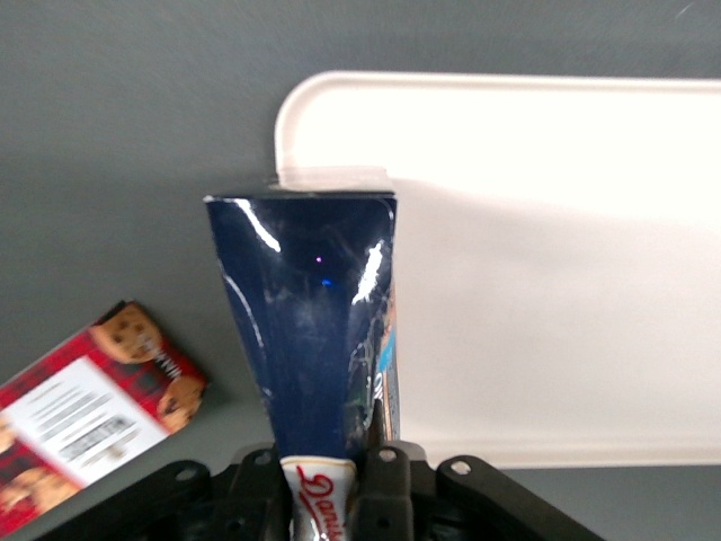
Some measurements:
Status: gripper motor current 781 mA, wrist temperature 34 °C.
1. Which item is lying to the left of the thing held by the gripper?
A red package with pictures of cookies is lying to the left of it.
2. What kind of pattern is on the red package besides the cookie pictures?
It has a red and dark plaid pattern.
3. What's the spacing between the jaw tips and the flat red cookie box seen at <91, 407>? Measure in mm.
151
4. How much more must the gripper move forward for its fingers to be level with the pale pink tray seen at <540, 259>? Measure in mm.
99
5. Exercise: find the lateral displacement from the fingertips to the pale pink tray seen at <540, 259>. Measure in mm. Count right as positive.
+115
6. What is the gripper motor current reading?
The gripper motor current is 781 mA.
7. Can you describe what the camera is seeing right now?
A black gripper is holding a shiny dark blue package with a white end bearing red lettering. To the right is a large pale tray on a grey surface, and at the lower left lies a red package with cookies pictured on it.
